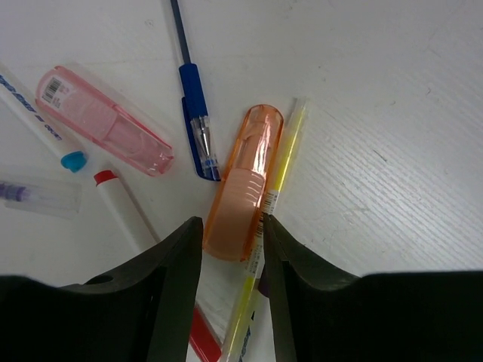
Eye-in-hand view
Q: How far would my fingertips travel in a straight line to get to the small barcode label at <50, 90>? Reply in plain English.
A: Around 0.121 meters, I'd say.
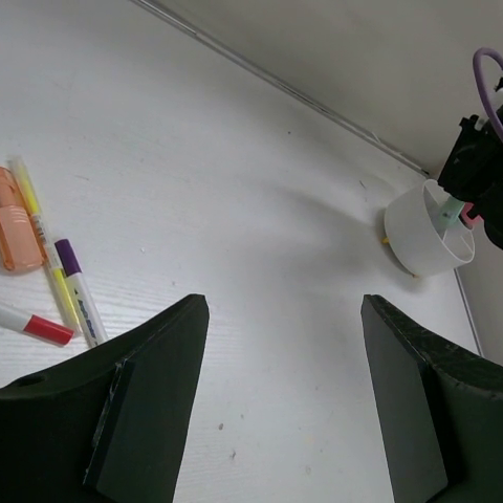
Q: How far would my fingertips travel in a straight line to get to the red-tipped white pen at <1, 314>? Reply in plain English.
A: Around 0.238 meters, I'd say.
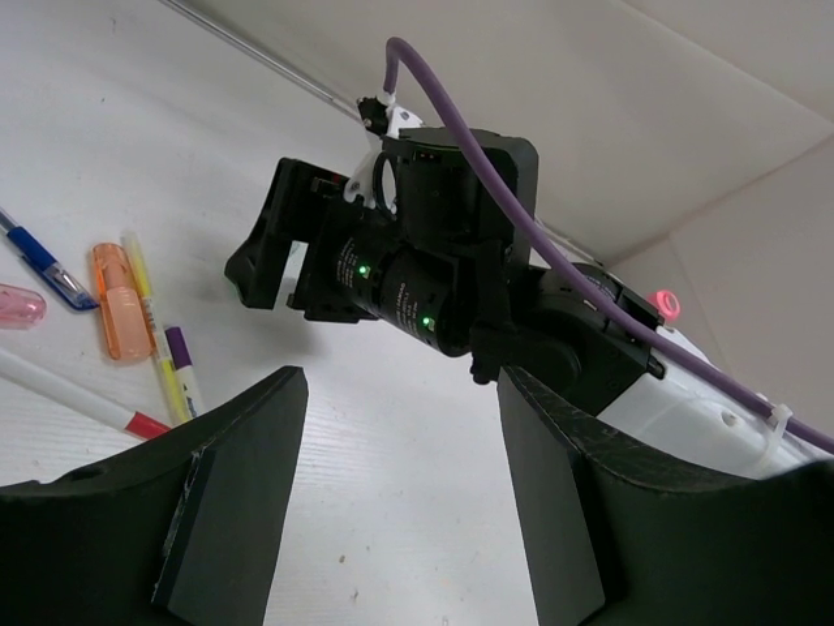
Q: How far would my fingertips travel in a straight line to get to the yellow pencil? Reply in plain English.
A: Around 0.254 meters, I'd say.
